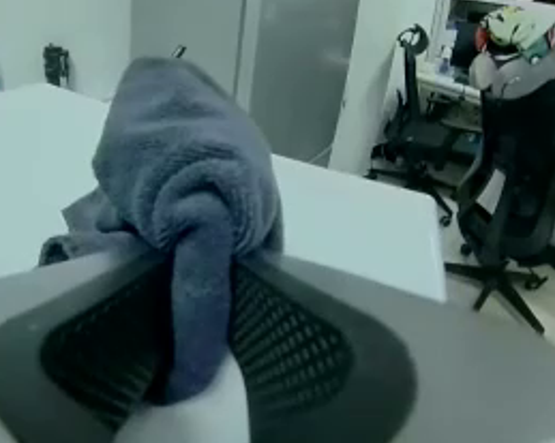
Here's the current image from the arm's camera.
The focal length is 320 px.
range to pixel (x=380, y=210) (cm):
23
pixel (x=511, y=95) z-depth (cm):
88
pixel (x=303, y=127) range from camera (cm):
90
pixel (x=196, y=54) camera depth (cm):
70
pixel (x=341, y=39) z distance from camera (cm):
86
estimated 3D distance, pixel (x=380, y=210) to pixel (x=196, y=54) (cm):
67
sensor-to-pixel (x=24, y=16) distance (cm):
64
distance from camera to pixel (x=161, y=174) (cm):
9
